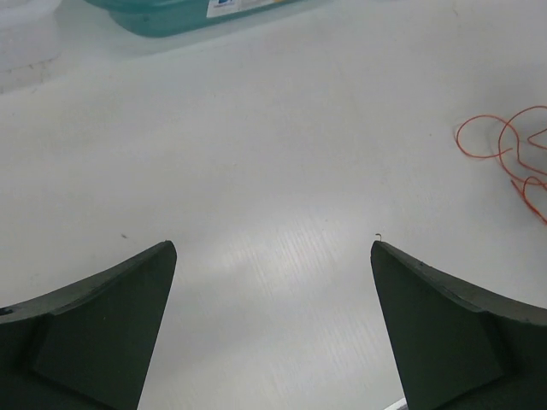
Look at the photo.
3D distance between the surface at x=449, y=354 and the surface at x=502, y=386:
0.018 meters
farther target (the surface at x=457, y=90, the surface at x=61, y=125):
the surface at x=457, y=90
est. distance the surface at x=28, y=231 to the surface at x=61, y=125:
0.112 meters
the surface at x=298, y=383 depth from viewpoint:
0.344 meters
